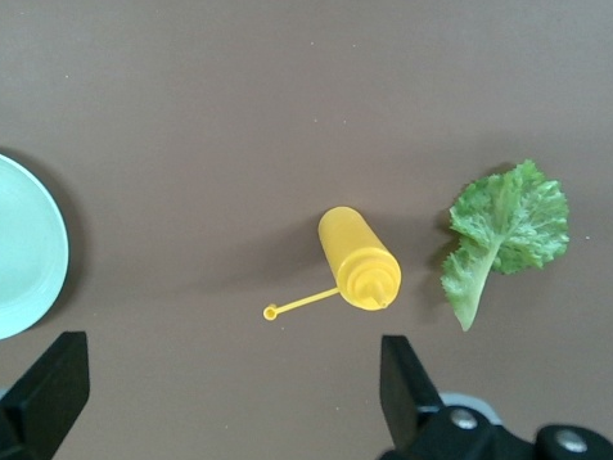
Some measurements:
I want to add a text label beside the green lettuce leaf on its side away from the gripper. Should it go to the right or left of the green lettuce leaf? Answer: right
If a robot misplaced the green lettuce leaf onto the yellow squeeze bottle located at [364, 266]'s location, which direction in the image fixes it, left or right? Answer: right
